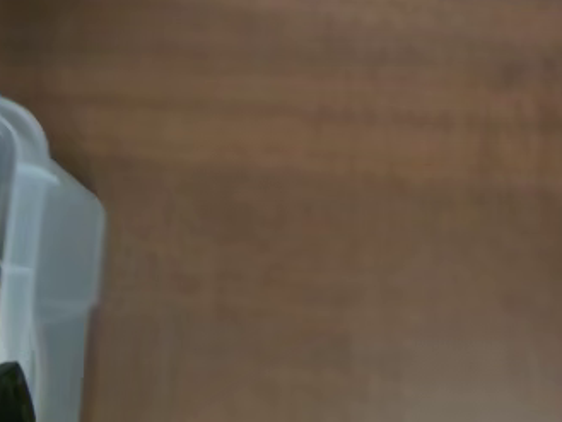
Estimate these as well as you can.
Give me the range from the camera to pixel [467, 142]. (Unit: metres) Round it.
0.37 metres.
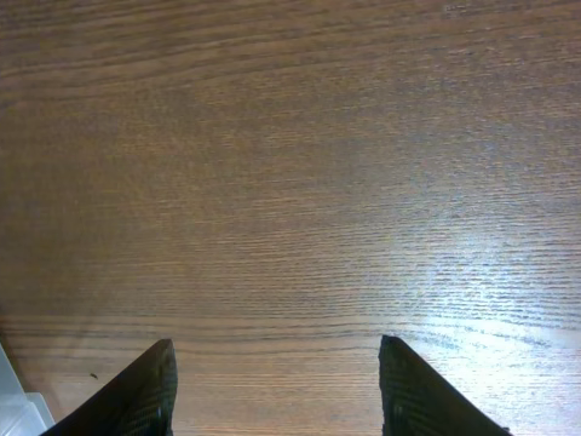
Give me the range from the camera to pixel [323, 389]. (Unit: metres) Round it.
0.26 metres.
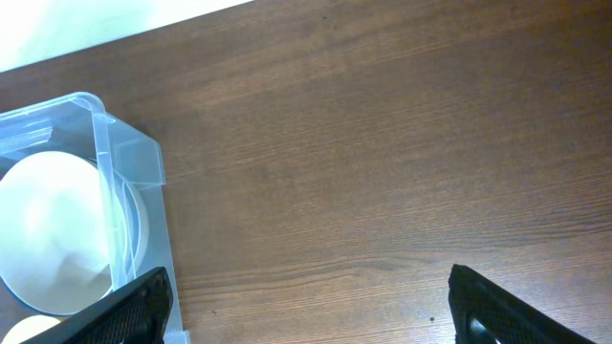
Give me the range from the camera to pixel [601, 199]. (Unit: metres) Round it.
0.37 metres.
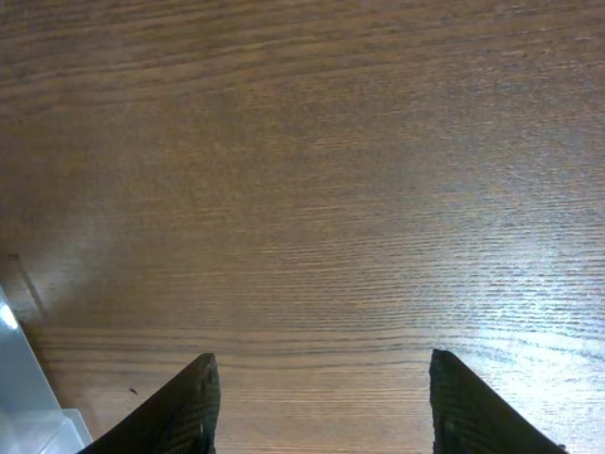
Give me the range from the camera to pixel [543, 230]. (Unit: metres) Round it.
0.20 metres.
